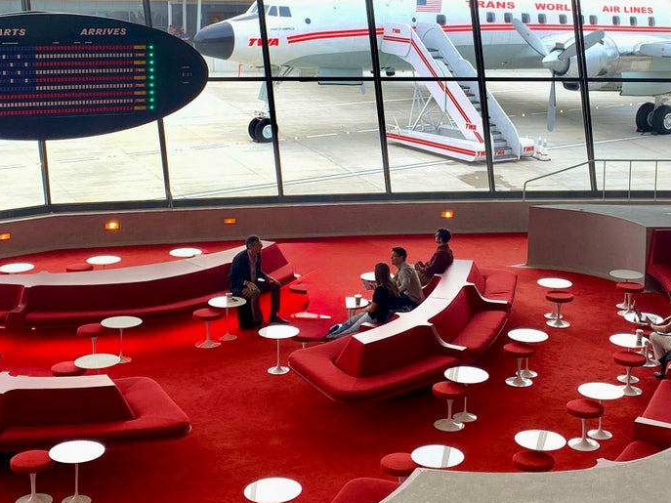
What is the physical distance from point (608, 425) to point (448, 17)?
10.6m

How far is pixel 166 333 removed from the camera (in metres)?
10.7

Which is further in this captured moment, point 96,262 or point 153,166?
point 153,166

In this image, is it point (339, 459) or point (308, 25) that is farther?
point (308, 25)

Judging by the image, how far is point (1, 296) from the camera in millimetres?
10580

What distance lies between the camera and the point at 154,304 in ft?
35.6

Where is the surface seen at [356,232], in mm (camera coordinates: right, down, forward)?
(313, -279, 14915)

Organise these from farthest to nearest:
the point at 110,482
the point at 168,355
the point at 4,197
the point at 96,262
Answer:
the point at 4,197, the point at 96,262, the point at 168,355, the point at 110,482

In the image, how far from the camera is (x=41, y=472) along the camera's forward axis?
7.04m

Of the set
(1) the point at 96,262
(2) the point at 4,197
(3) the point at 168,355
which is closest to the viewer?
(3) the point at 168,355

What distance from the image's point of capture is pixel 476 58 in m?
15.2

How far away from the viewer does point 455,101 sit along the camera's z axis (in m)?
16.3

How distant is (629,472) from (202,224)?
1011cm

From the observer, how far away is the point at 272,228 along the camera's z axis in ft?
48.5

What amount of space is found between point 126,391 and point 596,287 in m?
6.42

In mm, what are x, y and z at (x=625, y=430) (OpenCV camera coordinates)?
(2391, 1476, 8083)

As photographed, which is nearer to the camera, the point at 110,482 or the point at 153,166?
the point at 110,482

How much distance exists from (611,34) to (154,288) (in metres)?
9.63

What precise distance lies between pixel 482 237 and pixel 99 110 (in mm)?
5959

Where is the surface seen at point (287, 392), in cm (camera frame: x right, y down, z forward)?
(-42, 126, 906)

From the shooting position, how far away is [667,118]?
16.6 meters

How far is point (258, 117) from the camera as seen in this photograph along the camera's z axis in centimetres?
1635

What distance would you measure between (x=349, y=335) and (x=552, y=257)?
4.98 m
